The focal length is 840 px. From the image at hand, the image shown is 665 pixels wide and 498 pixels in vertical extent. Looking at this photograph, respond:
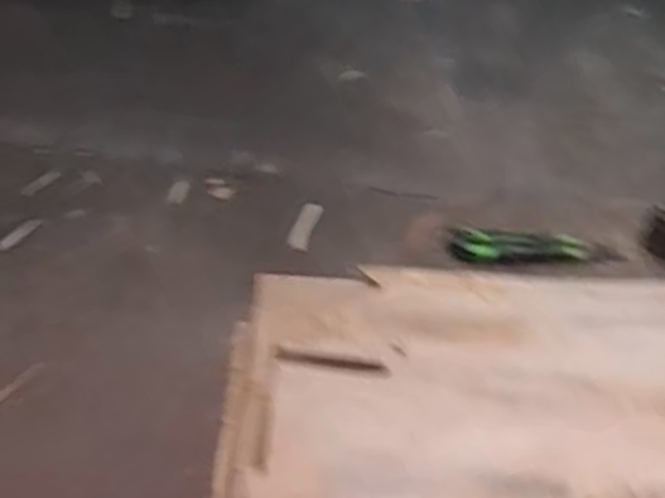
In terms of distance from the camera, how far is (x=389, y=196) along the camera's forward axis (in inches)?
81.58

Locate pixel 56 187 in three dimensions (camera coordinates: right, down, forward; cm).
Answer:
(-64.5, -14.5, 194.0)

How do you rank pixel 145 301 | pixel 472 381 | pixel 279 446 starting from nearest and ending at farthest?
pixel 279 446 → pixel 472 381 → pixel 145 301

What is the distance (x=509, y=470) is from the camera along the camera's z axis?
1.747ft

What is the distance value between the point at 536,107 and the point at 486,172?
0.308m

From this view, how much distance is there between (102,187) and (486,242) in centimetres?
122.2

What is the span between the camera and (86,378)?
1.619 metres

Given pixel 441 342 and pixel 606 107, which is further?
pixel 606 107

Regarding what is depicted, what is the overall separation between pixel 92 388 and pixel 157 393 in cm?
13.0

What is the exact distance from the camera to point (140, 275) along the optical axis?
6.321 feet

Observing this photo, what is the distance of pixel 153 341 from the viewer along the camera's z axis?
1621mm

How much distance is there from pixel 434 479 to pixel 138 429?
1.191 meters

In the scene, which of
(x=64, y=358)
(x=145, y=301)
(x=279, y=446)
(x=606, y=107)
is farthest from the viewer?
(x=606, y=107)

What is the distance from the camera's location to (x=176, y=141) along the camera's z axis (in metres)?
2.023

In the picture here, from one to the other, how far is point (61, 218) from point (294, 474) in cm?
145.9

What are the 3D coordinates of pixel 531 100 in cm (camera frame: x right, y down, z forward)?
(53.0, -39.7, 229.5)

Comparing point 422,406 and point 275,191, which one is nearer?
point 422,406

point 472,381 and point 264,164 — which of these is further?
point 264,164

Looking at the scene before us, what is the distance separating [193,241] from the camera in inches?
75.32

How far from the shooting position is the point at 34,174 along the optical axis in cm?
197.5

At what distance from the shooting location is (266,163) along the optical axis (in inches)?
80.39

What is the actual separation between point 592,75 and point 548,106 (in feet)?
0.498

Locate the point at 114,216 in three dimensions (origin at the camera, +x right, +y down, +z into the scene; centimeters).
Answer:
(-49.2, -7.4, 188.0)
